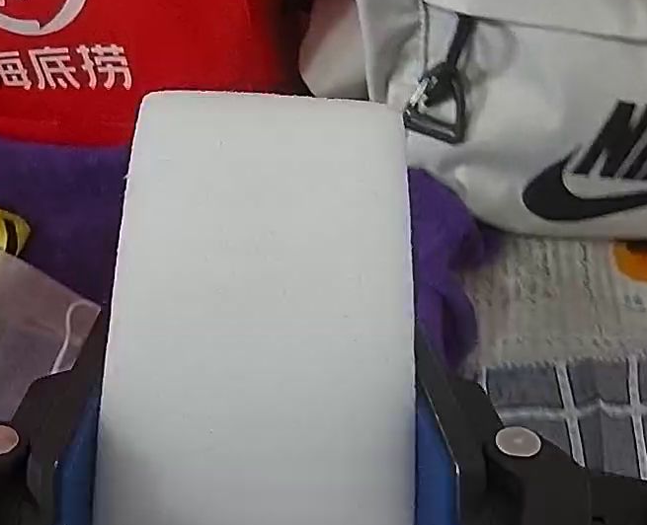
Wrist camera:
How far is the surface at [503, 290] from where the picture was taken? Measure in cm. Roughly 30.9 centimetres.
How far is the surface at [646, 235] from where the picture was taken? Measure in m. The surface at [646, 235] sits about 0.308 metres away.
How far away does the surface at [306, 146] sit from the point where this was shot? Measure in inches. About 4.2 inches from the camera.
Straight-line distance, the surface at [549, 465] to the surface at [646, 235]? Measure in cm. About 27.6 centimetres apart.
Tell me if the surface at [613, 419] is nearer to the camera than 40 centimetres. Yes
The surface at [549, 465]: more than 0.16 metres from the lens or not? No
